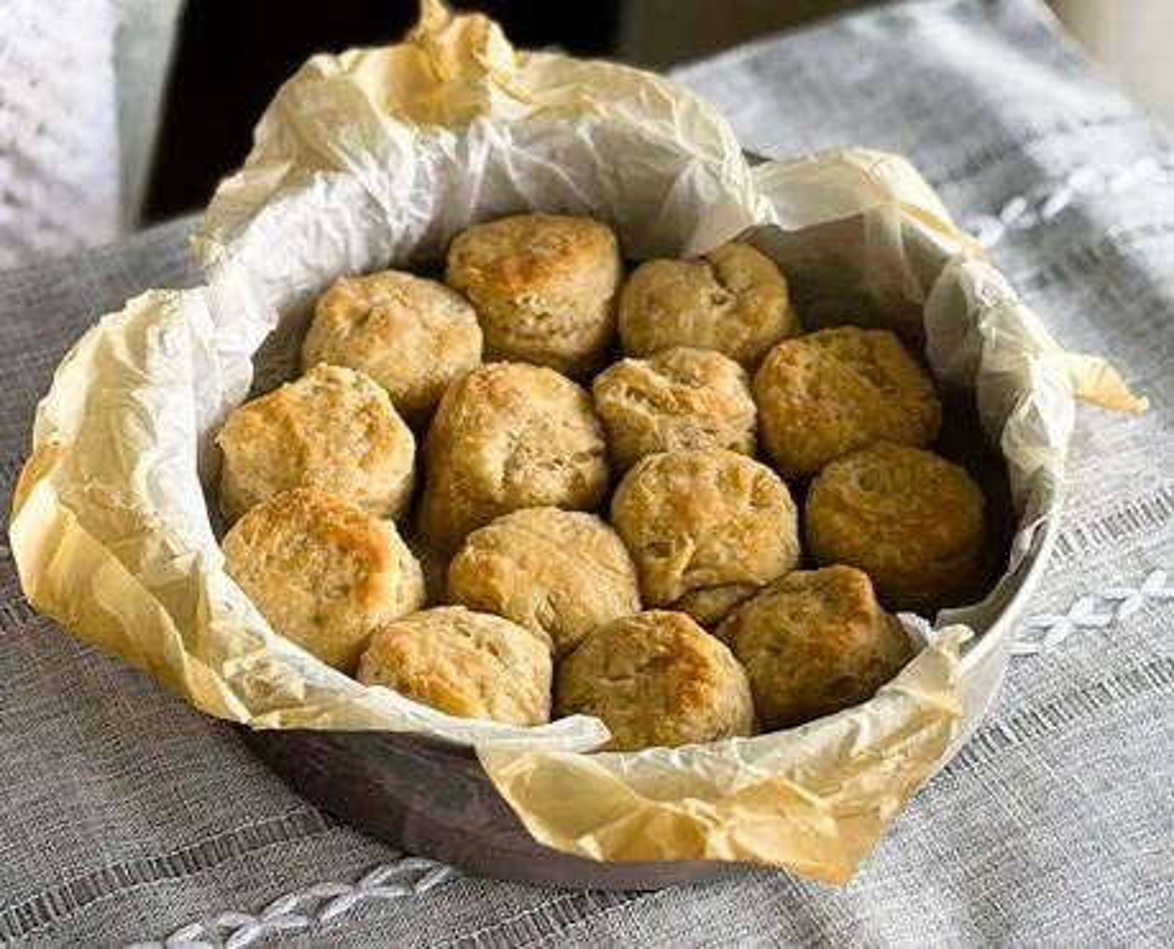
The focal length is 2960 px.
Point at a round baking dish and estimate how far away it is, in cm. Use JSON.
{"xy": [479, 817], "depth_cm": 78.1}
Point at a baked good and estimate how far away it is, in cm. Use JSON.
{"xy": [814, 645], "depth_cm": 80.5}
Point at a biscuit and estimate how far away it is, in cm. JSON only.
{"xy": [318, 446], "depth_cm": 85.4}
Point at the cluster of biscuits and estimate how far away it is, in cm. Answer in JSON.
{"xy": [579, 454], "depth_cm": 88.1}
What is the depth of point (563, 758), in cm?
75.0
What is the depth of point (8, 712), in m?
0.85
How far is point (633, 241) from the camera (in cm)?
95.9
